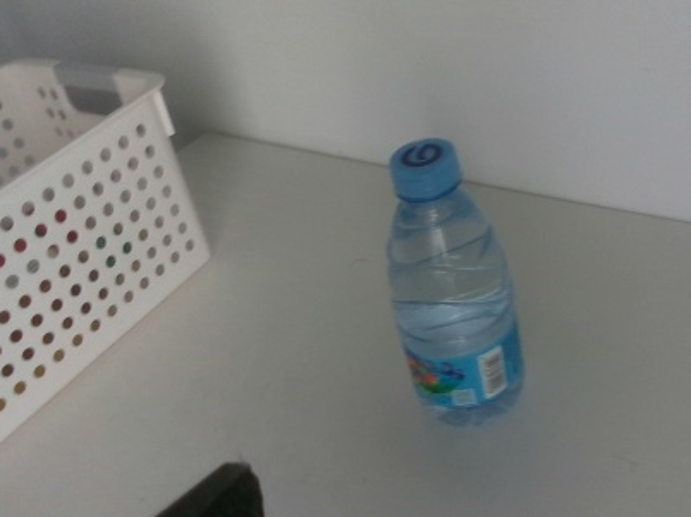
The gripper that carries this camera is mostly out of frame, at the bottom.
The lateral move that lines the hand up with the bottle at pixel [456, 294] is 0.7 cm left.
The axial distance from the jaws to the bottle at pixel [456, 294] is 26.4 cm.
